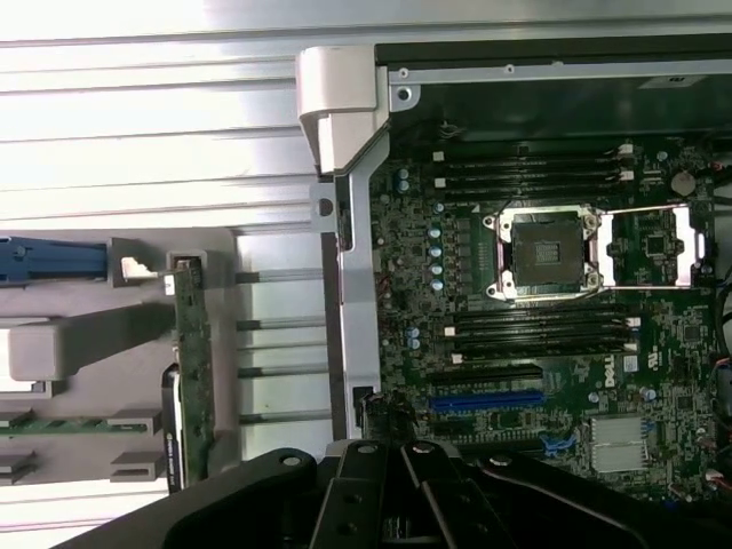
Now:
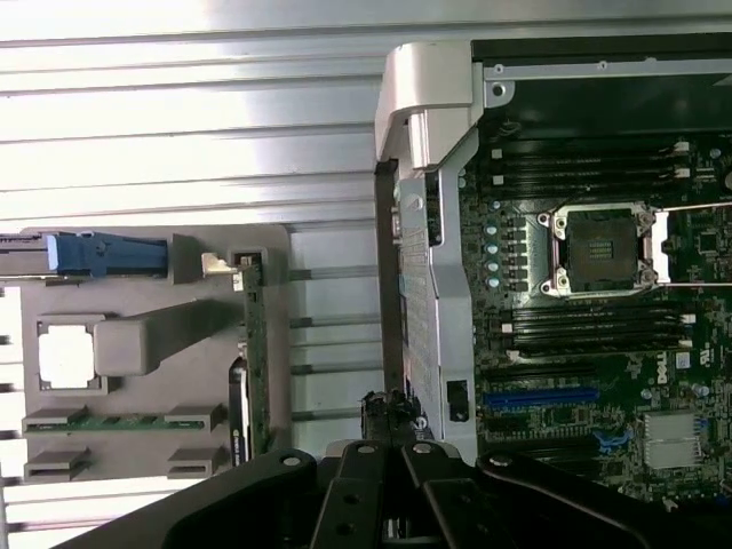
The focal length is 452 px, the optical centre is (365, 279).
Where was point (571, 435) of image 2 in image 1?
[518, 438]
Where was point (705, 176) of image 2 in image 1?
[652, 179]
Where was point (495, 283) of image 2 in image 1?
[439, 286]
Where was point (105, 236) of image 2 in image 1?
[28, 240]
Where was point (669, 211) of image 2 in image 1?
[614, 213]
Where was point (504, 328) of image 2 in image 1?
[447, 332]
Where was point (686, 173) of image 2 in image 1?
[630, 175]
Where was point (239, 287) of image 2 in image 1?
[171, 291]
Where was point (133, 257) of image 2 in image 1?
[63, 261]
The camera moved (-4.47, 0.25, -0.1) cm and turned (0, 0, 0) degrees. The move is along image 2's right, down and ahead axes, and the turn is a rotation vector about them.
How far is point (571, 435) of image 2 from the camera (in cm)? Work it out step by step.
Same point in image 1: (518, 438)
Lens distortion: small
Without the rotation = (518, 438) rotated by (0, 0, 0) degrees = (518, 438)
Parallax in x = 518 - 571 = -53 px
Pixels from centre = 518 - 365 = 153 px
Depth = (focal length × move right - pixels from centre × move ahead) / parallax = (452 × (-4.47) - 153 × (-0.1)) / (-53) = (-2020.44 - (-15.3)) / (-53) = -2005.14 / (-53) = 37.8 cm
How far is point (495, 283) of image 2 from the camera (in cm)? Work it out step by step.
Same point in image 1: (439, 286)
Lens distortion: small
Without the rotation = (439, 286) rotated by (0, 0, 0) degrees = (439, 286)
Parallax in x = 439 - 495 = -56 px
Pixels from centre = 439 - 365 = 74 px
Depth = (focal length × move right - pixels from centre × move ahead) / parallax = (452 × (-4.47) - 74 × (-0.1)) / (-56) = (-2020.44 - (-7.4)) / (-56) = -2013.04 / (-56) = 35.9 cm
